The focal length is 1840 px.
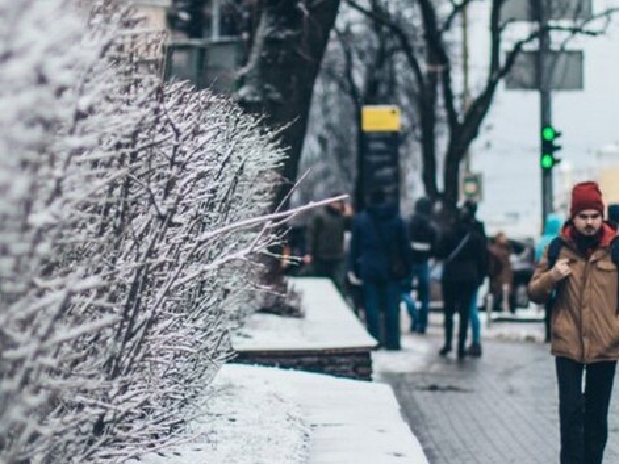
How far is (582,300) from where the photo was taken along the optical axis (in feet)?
28.4

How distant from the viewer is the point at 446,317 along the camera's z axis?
18.6 metres

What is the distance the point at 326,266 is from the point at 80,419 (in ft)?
57.1

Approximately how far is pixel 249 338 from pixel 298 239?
1552 centimetres

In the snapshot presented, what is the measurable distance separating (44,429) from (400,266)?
13957 mm

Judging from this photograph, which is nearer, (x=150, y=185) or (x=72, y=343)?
(x=72, y=343)

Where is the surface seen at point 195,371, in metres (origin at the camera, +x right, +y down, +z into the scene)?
(-0.45, 0.55, 7.19)

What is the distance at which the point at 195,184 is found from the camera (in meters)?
6.28

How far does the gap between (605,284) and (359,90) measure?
37839 millimetres

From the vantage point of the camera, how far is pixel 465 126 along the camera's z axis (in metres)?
33.3

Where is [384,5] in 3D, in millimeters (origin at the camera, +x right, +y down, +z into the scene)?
(1434, -4335, 35374)

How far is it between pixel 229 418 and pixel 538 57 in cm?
2242

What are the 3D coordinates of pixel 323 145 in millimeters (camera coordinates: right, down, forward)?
(437, -2634, 55913)

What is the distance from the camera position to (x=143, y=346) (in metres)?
5.79

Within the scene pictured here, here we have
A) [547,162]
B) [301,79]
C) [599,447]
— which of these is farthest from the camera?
[547,162]

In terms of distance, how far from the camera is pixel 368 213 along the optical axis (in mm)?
18071

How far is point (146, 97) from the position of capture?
520 centimetres

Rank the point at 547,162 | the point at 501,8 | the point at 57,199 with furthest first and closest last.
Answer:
1. the point at 501,8
2. the point at 547,162
3. the point at 57,199

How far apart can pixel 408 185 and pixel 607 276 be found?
2191 inches

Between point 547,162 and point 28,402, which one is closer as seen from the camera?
point 28,402

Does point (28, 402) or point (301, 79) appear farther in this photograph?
point (301, 79)

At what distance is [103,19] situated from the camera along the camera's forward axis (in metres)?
4.73

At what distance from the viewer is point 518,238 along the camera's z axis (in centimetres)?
5235
